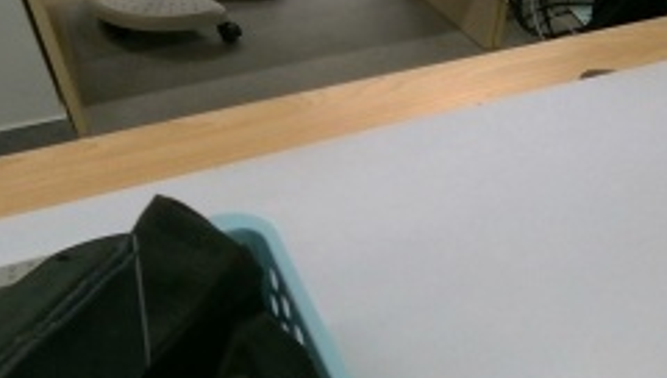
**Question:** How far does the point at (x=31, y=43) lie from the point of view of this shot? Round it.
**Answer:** Approximately 130 centimeters.

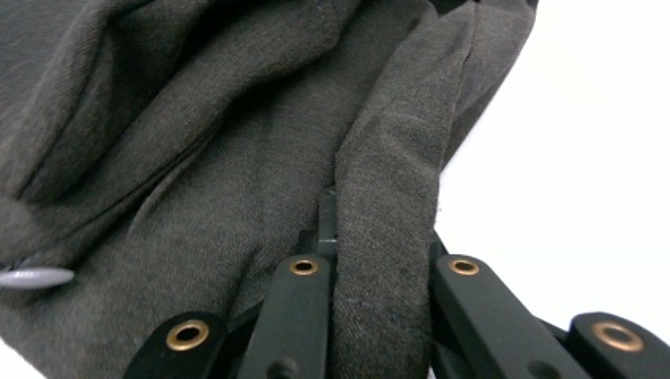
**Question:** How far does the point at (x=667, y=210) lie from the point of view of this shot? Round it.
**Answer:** Approximately 13 centimeters.

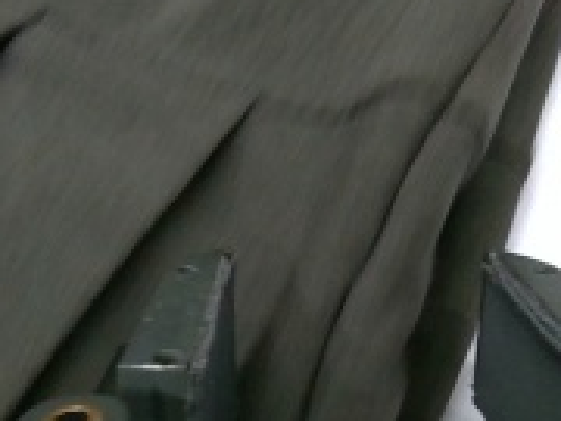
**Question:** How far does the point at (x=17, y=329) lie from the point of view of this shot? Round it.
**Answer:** Approximately 14 centimeters.

